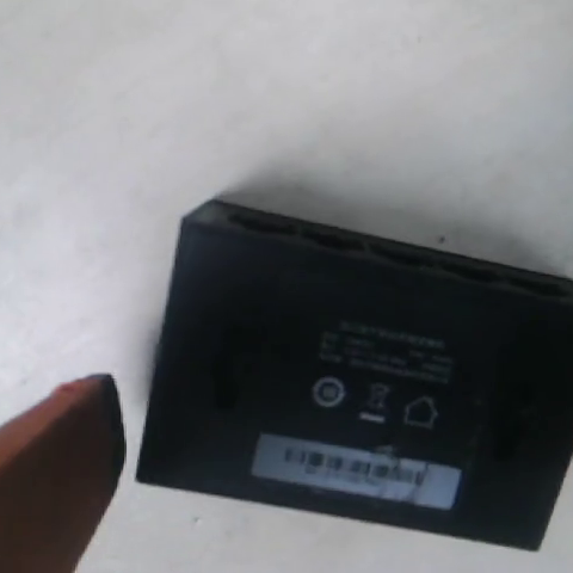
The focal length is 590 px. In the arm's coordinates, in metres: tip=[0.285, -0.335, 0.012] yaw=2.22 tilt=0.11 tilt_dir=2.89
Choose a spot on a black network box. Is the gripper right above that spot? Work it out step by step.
Black network box: at (350, 375)
Where the gripper would land: (363, 416)
Offset right in the image ≈ -0.003 m
Offset up in the image ≈ 0.014 m
Image right, in the arm's axes = (cos(yaw), sin(yaw)) = (cos(2.22), sin(2.22)) = (-0.605, 0.797)
Image up, in the arm's axes = (-sin(yaw), cos(yaw)) = (-0.797, -0.605)
Move = offset right · image right + offset up · image up = -0.003 · (-0.605, 0.797) + 0.014 · (-0.797, -0.605) = (-0.009, -0.011) m
Goal = tip + move = (0.285, -0.335) + (-0.009, -0.011) = (0.276, -0.346) m
Distance to move = √((-0.009)² + (-0.011)²) = 0.014 m
Lined up (within 0.02 m)? 0.014 < 0.02, so yes
